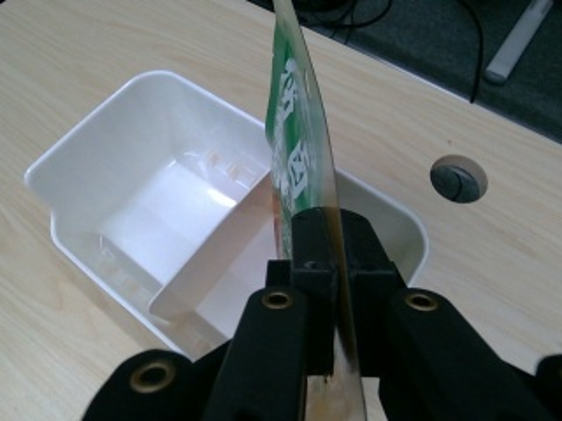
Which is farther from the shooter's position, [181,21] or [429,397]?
[181,21]

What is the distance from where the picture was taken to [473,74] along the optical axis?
130.1 cm

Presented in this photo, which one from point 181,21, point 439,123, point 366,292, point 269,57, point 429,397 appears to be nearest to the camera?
point 429,397

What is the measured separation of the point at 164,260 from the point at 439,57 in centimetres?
135.7

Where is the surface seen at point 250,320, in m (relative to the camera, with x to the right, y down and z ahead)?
(-0.005, 0.019, 0.065)

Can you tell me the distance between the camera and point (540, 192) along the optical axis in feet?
1.06

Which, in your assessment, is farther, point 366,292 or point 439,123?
point 439,123

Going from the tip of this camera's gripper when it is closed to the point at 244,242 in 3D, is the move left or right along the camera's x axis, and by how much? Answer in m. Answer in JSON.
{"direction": "left", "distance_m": 0.039}

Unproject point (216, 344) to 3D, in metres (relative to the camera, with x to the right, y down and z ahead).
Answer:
(-0.047, 0.099, 0.281)

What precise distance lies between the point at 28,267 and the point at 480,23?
1618mm

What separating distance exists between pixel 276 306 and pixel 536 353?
287 millimetres

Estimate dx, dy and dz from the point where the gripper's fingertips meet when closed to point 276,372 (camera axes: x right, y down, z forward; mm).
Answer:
(-11, 16, -59)

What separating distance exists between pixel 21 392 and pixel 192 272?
0.522 feet

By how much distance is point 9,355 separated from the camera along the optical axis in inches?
11.42

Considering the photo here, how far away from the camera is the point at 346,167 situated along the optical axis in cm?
34.4

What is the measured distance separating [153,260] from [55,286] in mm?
82

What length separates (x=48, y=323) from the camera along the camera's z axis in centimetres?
29.9

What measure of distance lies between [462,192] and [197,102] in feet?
0.80

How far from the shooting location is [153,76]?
0.28 metres

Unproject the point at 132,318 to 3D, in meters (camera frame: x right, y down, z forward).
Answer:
(-0.114, 0.083, 0.296)

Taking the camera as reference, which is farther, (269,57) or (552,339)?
(269,57)

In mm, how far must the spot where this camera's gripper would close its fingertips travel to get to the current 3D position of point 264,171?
211

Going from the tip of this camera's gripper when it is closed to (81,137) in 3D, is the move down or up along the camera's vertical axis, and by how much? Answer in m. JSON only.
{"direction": "up", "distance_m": 0.057}

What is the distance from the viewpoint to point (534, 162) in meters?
0.34

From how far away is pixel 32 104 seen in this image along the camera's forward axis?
39.5cm

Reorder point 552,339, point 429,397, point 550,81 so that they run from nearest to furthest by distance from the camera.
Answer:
point 429,397
point 552,339
point 550,81

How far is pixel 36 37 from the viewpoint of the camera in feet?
1.43
